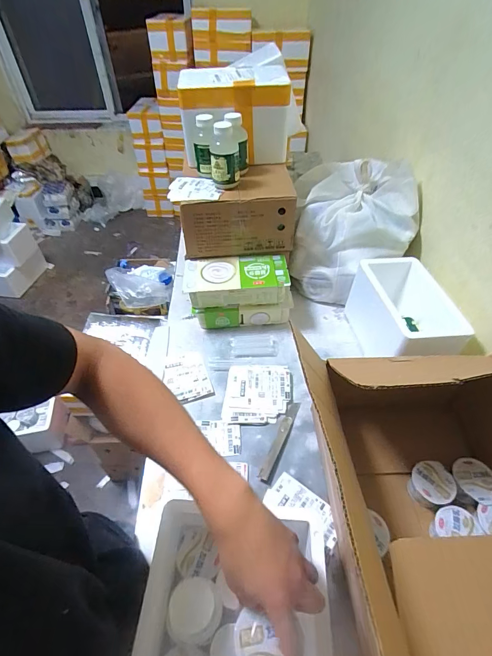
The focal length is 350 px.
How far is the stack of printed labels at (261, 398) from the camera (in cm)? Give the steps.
Opposite edges: (224, 395), (293, 395)
Actual span across the view ≈ 14.9 cm
Apparent span = 293 − 224 = 69 px
Depth = focal length × actual span / apparent span = 350 × 14.9 / 69 = 75.6 cm
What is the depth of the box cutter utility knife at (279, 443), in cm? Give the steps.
Opposite edges: (294, 402), (263, 482)
Actual span across the view ≈ 16.9 cm
Apparent span = √((294 − 263)² + (482 − 402)²) = 86 px
Depth = focal length × actual span / apparent span = 350 × 16.9 / 86 = 68.8 cm
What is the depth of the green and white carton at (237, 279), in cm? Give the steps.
Opposite edges: (183, 286), (290, 279)
Actual span across the view ≈ 26.5 cm
Apparent span = √((290 − 183)² + (286 − 279)²) = 107 px
Depth = focal length × actual span / apparent span = 350 × 26.5 / 107 = 86.7 cm
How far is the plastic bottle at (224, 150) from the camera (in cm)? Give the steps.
Opposite edges: (222, 120), (226, 189)
Actual span across the view ≈ 15.3 cm
Apparent span = √((226 − 222)² + (189 − 120)²) = 69 px
Depth = focal length × actual span / apparent span = 350 × 15.3 / 69 = 77.6 cm
